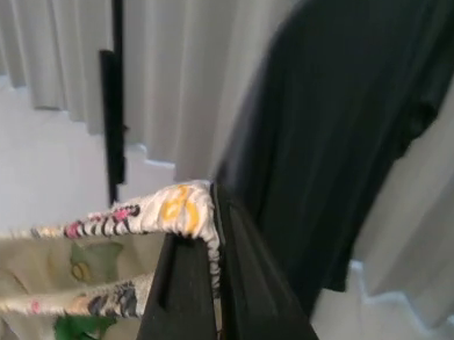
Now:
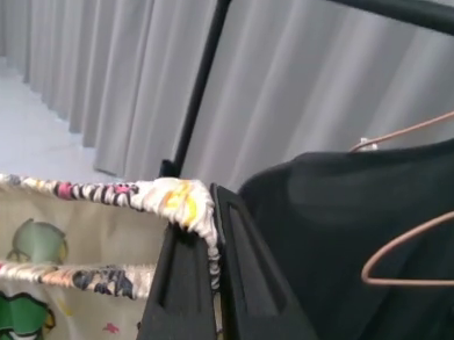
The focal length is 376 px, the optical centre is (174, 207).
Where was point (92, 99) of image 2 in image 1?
[5, 29]
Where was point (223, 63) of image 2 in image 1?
out of view
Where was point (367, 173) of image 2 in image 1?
out of view
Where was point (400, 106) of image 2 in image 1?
out of view
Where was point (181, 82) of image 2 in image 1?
out of view
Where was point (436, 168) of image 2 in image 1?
out of view
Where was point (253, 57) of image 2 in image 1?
out of view
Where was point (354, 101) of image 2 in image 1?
out of view
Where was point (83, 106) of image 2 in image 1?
out of view
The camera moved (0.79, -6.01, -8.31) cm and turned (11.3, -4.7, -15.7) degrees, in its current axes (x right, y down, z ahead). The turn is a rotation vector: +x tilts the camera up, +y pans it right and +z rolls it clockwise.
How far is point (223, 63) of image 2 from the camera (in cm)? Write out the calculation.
Same point in image 1: out of view, so can't triangulate
Depth by eye ~ 140.7 cm
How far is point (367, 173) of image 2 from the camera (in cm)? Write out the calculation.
Same point in image 1: out of view, so can't triangulate
Depth by eye ~ 45.2 cm
